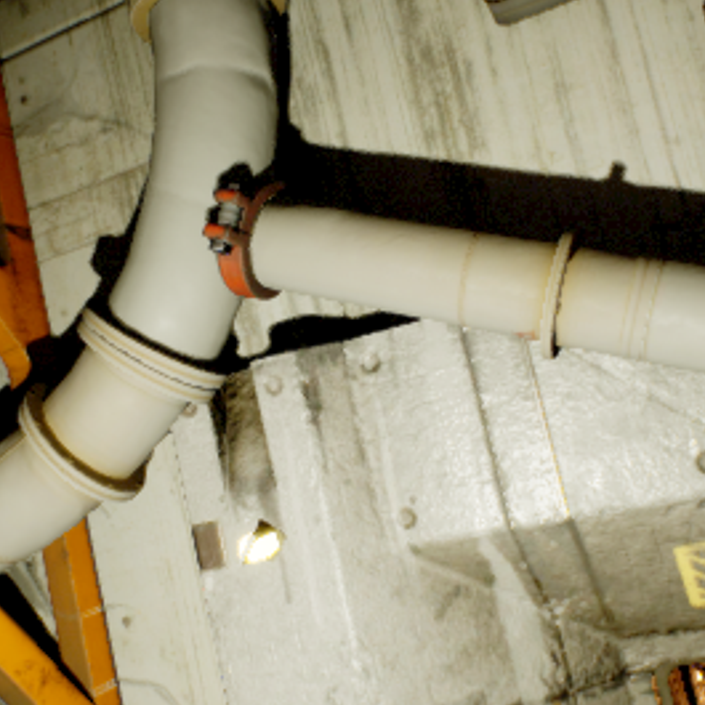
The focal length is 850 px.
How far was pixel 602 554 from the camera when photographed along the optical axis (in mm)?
3212

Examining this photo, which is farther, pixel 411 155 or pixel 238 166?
pixel 411 155

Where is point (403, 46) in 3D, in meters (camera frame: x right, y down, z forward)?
(0.21, -1.31, 3.68)

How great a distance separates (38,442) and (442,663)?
180cm

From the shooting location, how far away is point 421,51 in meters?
3.65

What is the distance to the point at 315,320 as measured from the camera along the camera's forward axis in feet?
12.5

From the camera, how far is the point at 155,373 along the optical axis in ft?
10.6

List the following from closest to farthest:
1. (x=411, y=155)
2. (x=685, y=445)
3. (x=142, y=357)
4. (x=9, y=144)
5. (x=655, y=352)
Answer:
(x=655, y=352) → (x=685, y=445) → (x=142, y=357) → (x=411, y=155) → (x=9, y=144)

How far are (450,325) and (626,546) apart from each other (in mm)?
1043

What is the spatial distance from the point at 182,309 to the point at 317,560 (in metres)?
1.11

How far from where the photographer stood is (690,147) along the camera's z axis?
3267mm

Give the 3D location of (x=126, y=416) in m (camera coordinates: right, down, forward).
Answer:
(-0.89, 0.25, 3.32)

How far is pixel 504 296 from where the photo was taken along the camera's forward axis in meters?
2.90

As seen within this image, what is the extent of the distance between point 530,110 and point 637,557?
1799mm

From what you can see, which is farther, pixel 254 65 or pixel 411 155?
pixel 411 155

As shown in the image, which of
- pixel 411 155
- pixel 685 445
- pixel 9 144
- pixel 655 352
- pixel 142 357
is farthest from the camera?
pixel 9 144

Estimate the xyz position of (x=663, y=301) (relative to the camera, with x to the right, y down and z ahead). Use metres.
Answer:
(0.98, -0.16, 2.71)

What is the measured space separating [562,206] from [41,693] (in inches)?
119

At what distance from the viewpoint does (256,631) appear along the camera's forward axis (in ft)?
11.1

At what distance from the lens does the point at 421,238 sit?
3.02 metres

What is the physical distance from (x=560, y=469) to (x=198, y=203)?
66.0 inches

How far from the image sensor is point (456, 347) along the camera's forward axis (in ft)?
10.7

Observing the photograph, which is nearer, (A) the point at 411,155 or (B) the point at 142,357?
(B) the point at 142,357
